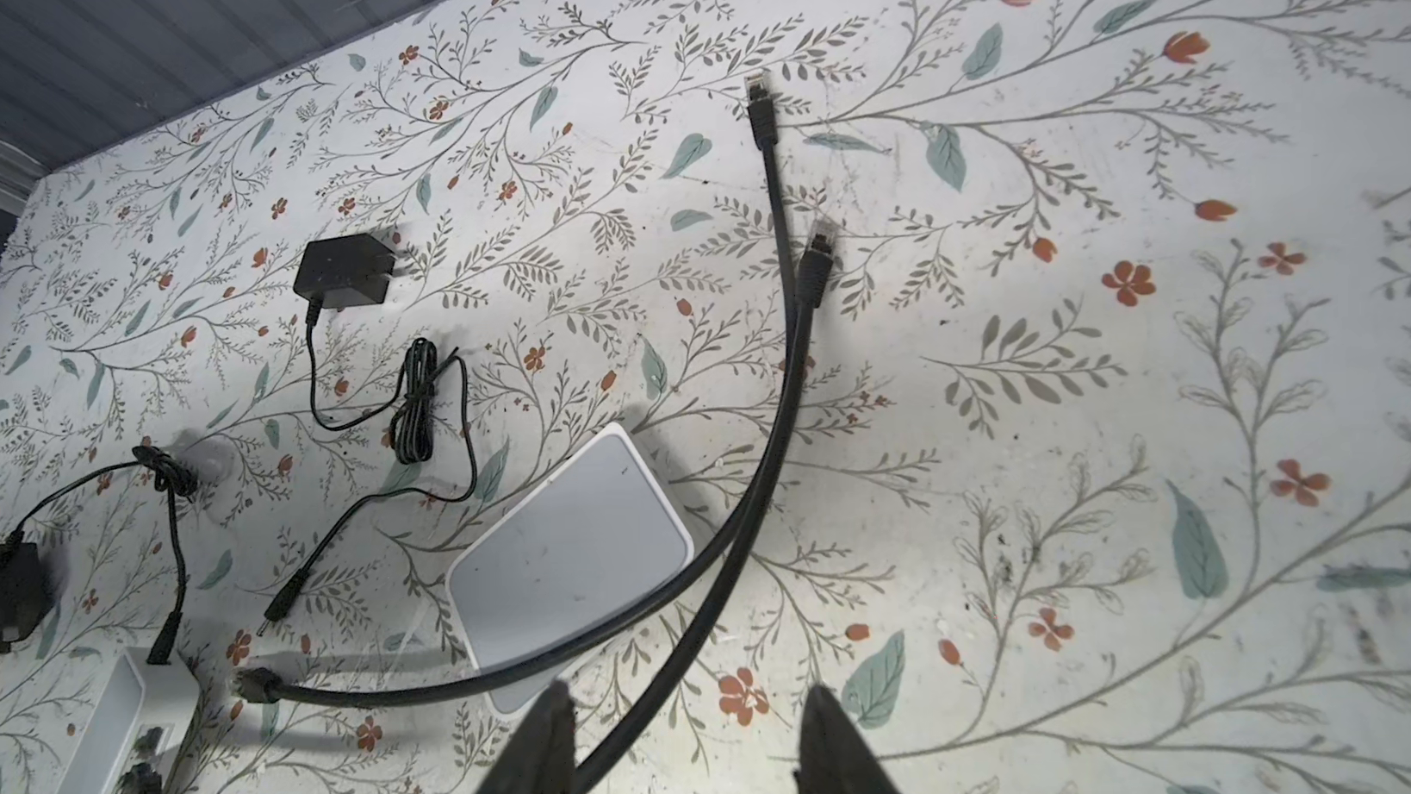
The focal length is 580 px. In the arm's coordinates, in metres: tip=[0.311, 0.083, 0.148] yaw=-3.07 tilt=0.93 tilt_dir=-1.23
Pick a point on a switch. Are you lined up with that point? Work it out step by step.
Switch: pixel (118, 741)
Spot straight below the gripper: (807, 683)
Gap right in the image ≈ -0.327 m
Gap up in the image ≈ -0.025 m
Image right, in the arm's axes = (cos(yaw), sin(yaw)) = (cos(-3.07), sin(-3.07)) = (-0.997, -0.072)
Image up, in the arm's axes = (-sin(yaw), cos(yaw)) = (0.072, -0.997)
Move = gap right × image right + gap up × image up = -0.327 × (-0.997, -0.072) + (-0.025) × (0.072, -0.997) = (0.324, 0.048) m
New position = tip + move = (0.311, 0.083) + (0.324, 0.048) = (0.635, 0.131) m
Distance to move = √(0.324² + 0.048²) = 0.328 m
Lined up (within 0.02 m)? 0.328 ≥ 0.02, so no
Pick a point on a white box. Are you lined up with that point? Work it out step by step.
White box: pixel (570, 543)
Spot straight below the gripper: (807, 683)
Gap right in the image ≈ -0.090 m
Gap up in the image ≈ 0.050 m
Image right, in the arm's axes = (cos(yaw), sin(yaw)) = (cos(-3.07), sin(-3.07)) = (-0.997, -0.072)
Image up, in the arm's axes = (-sin(yaw), cos(yaw)) = (0.072, -0.997)
Move = gap right × image right + gap up × image up = -0.090 × (-0.997, -0.072) + 0.050 × (0.072, -0.997) = (0.093, -0.043) m
New position = tip + move = (0.311, 0.083) + (0.093, -0.043) = (0.404, 0.040) m
Distance to move = √(0.093² + (-0.043)²) = 0.102 m
Lined up (within 0.02 m)? 0.102 ≥ 0.02, so no
